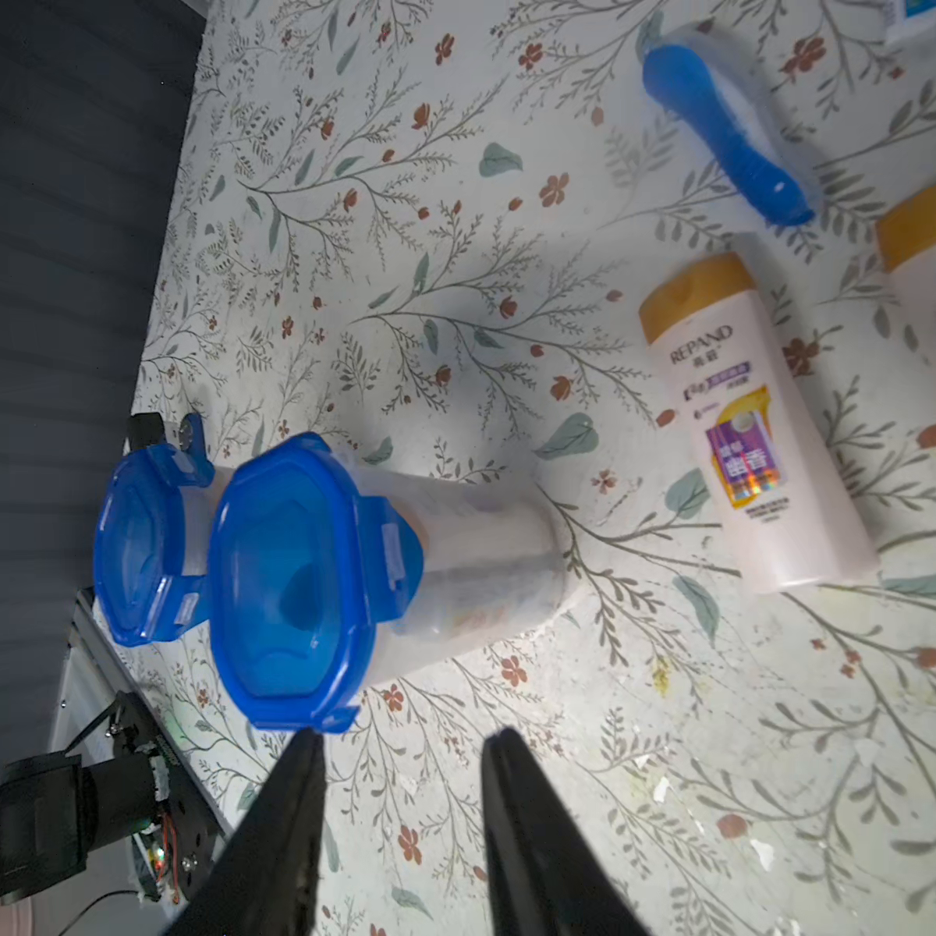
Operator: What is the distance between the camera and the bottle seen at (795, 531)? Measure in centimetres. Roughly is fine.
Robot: Looks like 18 centimetres.
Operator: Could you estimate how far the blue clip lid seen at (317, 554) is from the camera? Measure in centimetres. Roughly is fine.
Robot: Roughly 16 centimetres.
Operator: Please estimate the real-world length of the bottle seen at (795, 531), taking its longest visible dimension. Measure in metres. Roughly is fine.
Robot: around 0.12 metres
